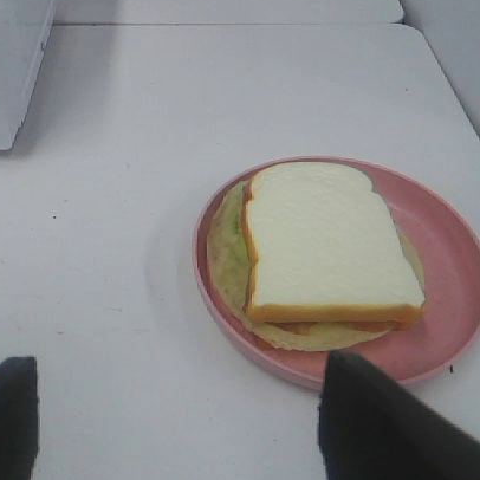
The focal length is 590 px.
the sandwich at (325,257) from gripper fingertips ... 292 mm
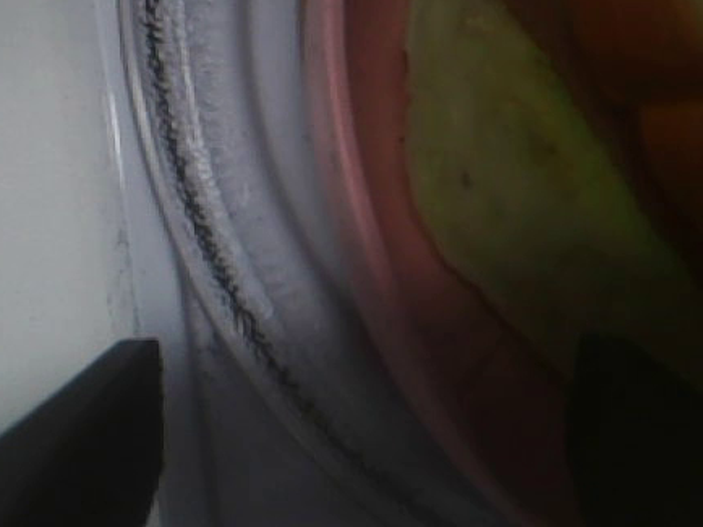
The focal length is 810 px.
the pink plate at (366,248) from gripper fingertips ... 22 mm
